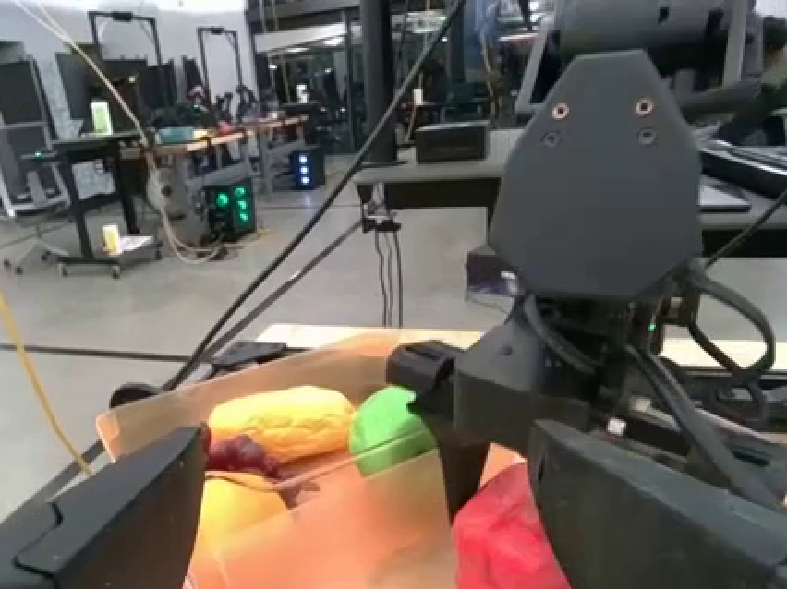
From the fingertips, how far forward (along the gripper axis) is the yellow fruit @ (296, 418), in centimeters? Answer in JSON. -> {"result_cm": 29.3}
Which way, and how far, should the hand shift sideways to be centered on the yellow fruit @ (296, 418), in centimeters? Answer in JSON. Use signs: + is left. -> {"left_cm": 2.0}
